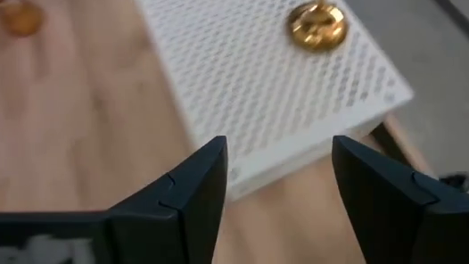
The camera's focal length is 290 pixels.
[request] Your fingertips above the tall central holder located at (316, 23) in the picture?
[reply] No.
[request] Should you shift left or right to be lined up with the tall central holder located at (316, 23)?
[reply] Right.
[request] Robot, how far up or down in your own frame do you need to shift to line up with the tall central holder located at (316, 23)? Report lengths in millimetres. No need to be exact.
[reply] 27 millimetres up.
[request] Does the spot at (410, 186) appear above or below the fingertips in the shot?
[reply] Below.
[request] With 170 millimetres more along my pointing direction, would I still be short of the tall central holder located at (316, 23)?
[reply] Yes.
